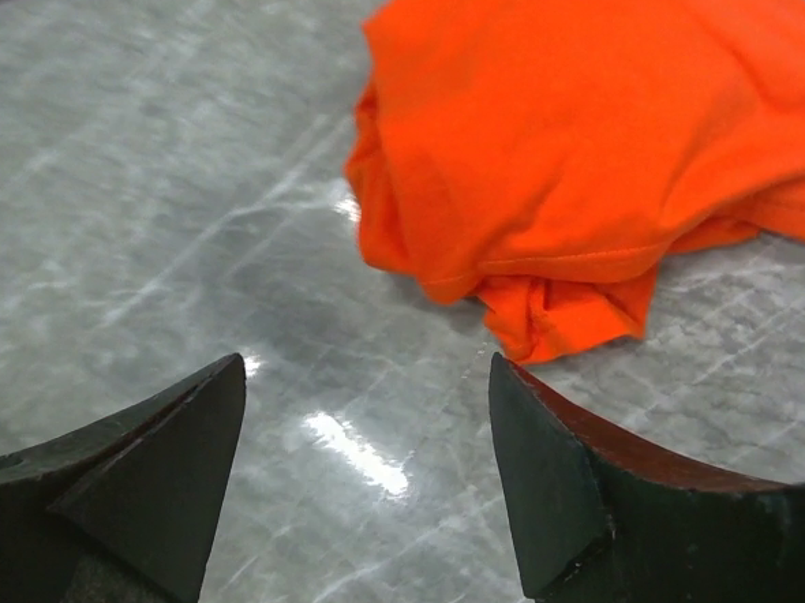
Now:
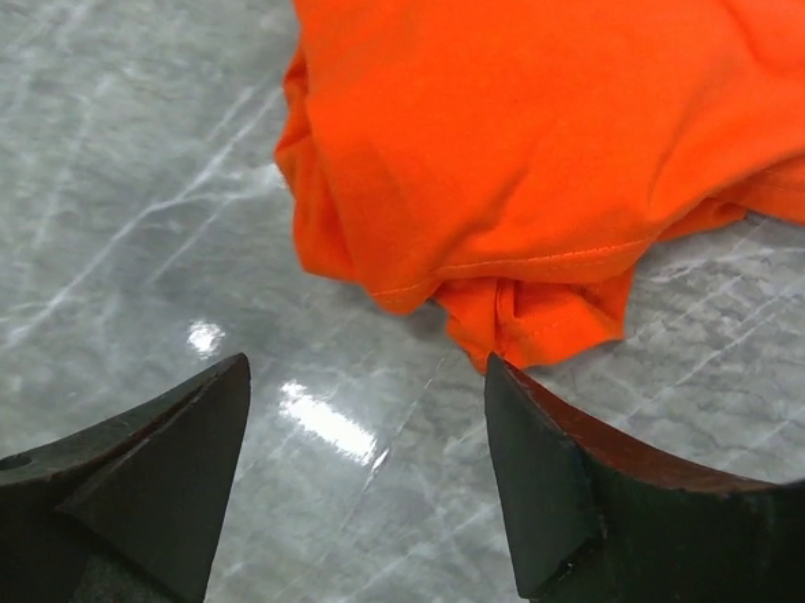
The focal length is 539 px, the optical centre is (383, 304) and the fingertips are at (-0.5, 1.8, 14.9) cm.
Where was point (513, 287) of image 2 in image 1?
[544, 286]
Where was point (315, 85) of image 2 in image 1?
[385, 109]
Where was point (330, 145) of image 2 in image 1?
[396, 155]
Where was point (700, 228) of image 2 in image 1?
[716, 243]
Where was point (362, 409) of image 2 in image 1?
[405, 394]
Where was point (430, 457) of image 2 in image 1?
[464, 439]
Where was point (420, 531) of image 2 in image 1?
[452, 505]
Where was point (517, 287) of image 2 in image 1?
[548, 285]
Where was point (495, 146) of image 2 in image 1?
[531, 160]
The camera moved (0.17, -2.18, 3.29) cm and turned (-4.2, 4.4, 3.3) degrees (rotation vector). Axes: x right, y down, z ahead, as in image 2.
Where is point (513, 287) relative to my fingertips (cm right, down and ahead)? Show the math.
Match in image 1: (544, 286)
Lens distortion: small
Corrected for the turn = (544, 286) rotated by (4.2, -4.4, -3.3) degrees = (498, 239)
Shift in y = 239 - 287 = -48 px
Pixels from centre = 239 - 304 = -65 px
Depth = (focal length * move down - pixels from centre * move ahead) / shift = (539 * (-2.18) - (-65) * 3.29) / (-48) = (-1175.02 - (-213.85)) / (-48) = -961.17 / (-48) = 20.0 cm
Right of the camera = (x - centre x) * depth / focal length = (513 - 383) * 20.0 / 539 = 4.8 cm
Down from the camera = (y - centre y) * depth / focal length = (287 - 304) * 20.0 / 539 = -0.6 cm
From the fingertips = (right, down, depth) - fingertips = (4.8, -0.6, 20.0) - (-0.5, 1.8, 14.9) = (5.3, -2.4, 5.1) cm
If I closed now, would that point be between the fingertips? no
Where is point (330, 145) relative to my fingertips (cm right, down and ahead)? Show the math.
Match in image 1: (396, 155)
Lens distortion: small
Corrected for the turn = (396, 155) rotated by (4.2, -4.4, -3.3) degrees = (344, 112)
Shift in y = 112 - 145 = -33 px
Pixels from centre = 112 - 304 = -192 px
Depth = (focal length * move down - pixels from centre * move ahead) / shift = (539 * (-2.18) - (-192) * 3.29) / (-33) = (-1175.02 - (-631.68)) / (-33) = -543.34 / (-33) = 16.5 cm
Right of the camera = (x - centre x) * depth / focal length = (330 - 383) * 16.5 / 539 = -1.6 cm
Down from the camera = (y - centre y) * depth / focal length = (145 - 304) * 16.5 / 539 = -4.9 cm
From the fingertips = (right, down, depth) - fingertips = (-1.6, -4.9, 16.5) - (-0.5, 1.8, 14.9) = (-1.1, -6.7, 1.6) cm
If I closed now, would that point be between the fingertips? no
